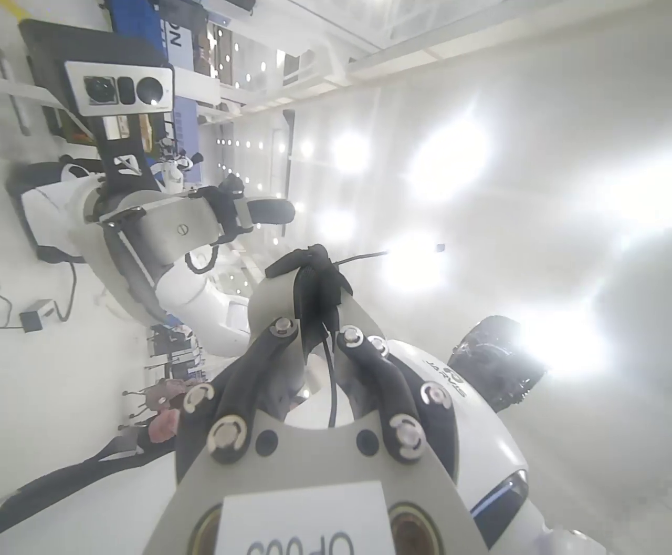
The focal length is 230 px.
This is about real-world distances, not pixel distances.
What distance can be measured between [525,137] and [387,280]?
2973 mm

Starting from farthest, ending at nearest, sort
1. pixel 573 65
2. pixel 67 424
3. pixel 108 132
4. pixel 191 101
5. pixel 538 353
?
1. pixel 191 101
2. pixel 573 65
3. pixel 67 424
4. pixel 538 353
5. pixel 108 132

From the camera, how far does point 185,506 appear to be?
0.165ft

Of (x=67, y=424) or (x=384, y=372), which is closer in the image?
(x=384, y=372)

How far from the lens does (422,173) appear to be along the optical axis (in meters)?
4.177

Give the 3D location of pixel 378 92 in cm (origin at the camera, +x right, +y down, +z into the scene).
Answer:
(107.9, -354.9, 454.7)

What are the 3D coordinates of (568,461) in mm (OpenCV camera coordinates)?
(3183, 2407, 3030)

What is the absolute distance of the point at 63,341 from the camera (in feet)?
5.817

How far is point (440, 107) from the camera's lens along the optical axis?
388.8 cm

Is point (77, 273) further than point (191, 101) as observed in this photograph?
No

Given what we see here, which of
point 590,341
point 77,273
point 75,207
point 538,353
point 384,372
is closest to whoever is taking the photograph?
point 384,372

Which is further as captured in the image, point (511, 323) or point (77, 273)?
point (77, 273)

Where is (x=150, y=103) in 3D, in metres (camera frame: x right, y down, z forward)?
(-0.121, -0.121, 0.164)

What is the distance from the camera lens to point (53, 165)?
4.996ft

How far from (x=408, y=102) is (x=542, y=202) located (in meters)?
2.764

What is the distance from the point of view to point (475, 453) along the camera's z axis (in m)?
0.299

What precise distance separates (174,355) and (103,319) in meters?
2.128

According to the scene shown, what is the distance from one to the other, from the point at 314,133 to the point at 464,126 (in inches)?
128.47

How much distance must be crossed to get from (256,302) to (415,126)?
5142 mm

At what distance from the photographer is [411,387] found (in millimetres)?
75

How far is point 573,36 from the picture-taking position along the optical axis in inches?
110.06

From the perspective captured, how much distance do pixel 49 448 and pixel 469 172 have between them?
5.352 metres

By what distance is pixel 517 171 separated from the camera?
3.270 metres
